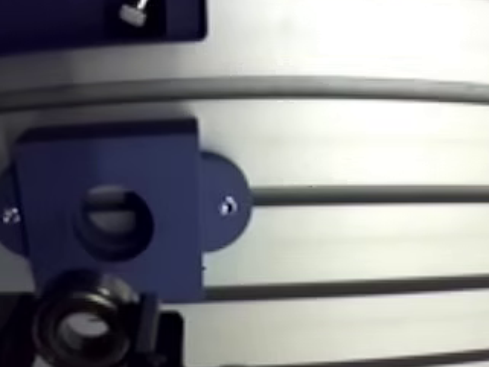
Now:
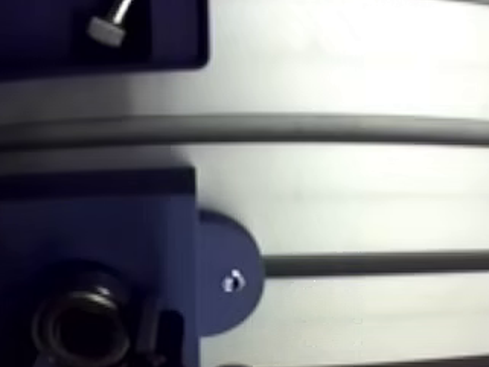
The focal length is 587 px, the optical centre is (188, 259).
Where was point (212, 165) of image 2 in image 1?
[211, 116]
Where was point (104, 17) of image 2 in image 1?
[131, 4]
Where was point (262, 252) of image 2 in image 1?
[250, 184]
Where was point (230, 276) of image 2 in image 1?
[225, 202]
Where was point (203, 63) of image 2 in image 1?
[202, 38]
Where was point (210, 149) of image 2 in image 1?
[210, 104]
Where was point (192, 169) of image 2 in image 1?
[195, 120]
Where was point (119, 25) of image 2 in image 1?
[142, 10]
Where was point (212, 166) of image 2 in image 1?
[211, 117]
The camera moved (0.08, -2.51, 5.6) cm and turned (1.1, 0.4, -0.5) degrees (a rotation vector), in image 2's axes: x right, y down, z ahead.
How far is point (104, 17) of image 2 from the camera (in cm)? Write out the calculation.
In image 1: (131, 4)
Lens distortion: too large to triangulate
Depth ~ 14.8 cm
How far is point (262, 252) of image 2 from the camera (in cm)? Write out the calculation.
In image 1: (250, 184)
Lens distortion: small
Without the rotation = (250, 184) rotated by (-1.1, -0.4, 0.5) degrees = (246, 196)
Disparity in y = 196 - 252 = -56 px
Pixels from centre = 196 - 259 = -63 px
Depth = (focal length * move down - pixels from centre * move ahead) / disparity = (587 * (-2.51) - (-63) * 5.6) / (-56) = (-1473.37 - (-352.8)) / (-56) = -1120.57 / (-56) = 20.0 cm
